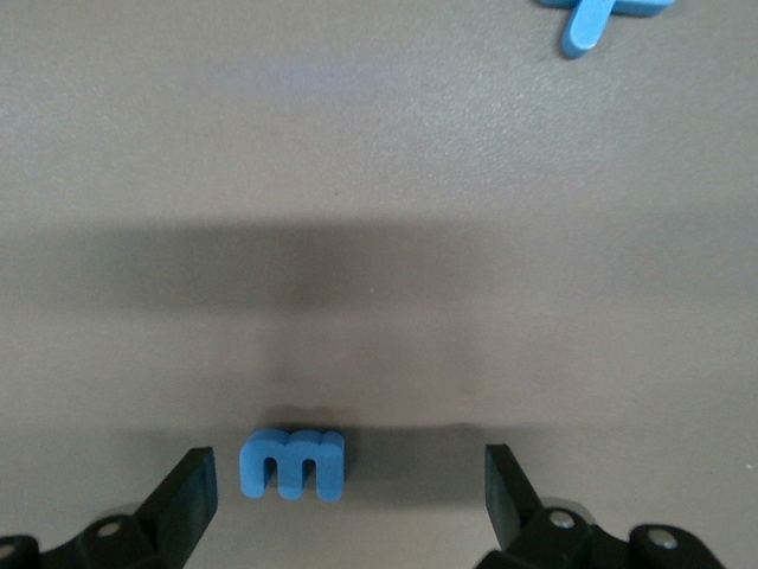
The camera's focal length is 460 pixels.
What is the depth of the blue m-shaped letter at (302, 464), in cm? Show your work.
Real size ≈ 3.6 cm
Edges: (239, 461), (344, 466)
Apparent size = sqrt((344 - 239)^2 + (466 - 461)^2) = 105 px
Depth = focal length * real size / apparent size = 460 * 3.6 / 105 = 15.8 cm
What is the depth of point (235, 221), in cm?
15.0
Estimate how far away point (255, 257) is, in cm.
15.3
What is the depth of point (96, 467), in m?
0.172
